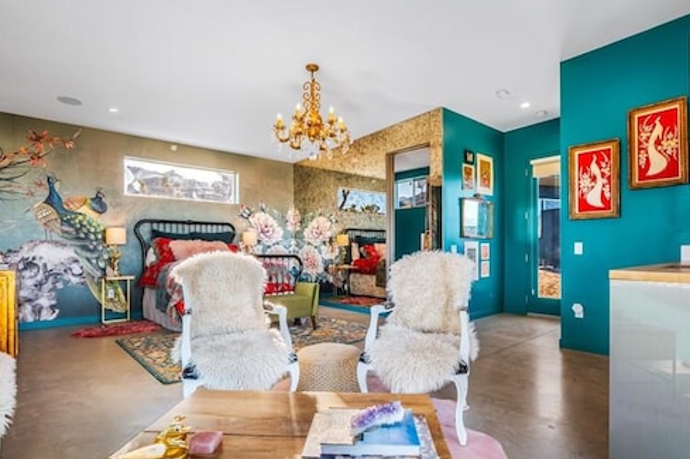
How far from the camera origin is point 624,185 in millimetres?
3315

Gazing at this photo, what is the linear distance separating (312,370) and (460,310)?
1.16 metres

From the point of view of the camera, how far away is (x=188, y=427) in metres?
1.19

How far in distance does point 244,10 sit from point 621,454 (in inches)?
141

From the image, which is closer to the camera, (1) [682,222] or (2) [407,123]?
(1) [682,222]

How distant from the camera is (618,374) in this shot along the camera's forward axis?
63.9 inches

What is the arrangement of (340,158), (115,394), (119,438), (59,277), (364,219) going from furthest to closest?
1. (364,219)
2. (340,158)
3. (59,277)
4. (115,394)
5. (119,438)

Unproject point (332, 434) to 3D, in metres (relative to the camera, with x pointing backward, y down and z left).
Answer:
(-1.10, 0.64, 0.04)

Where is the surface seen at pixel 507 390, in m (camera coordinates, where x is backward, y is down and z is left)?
(-2.62, 1.20, -1.21)

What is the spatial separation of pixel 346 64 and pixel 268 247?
4.15 m

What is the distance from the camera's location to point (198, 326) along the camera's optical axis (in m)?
2.34

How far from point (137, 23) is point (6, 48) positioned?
141 centimetres

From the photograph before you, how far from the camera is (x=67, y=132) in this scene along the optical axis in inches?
210

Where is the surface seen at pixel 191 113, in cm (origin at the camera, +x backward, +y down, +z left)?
(-499, -150, 201)

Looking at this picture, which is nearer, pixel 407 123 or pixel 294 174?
pixel 407 123

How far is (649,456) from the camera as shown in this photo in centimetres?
152

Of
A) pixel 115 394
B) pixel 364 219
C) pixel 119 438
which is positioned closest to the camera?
pixel 119 438

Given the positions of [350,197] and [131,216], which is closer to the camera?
[131,216]

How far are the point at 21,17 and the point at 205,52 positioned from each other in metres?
1.30

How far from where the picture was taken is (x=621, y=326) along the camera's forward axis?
163 cm

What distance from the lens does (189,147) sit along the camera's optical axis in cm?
640

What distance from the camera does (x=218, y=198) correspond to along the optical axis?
262 inches

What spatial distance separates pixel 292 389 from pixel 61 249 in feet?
15.6
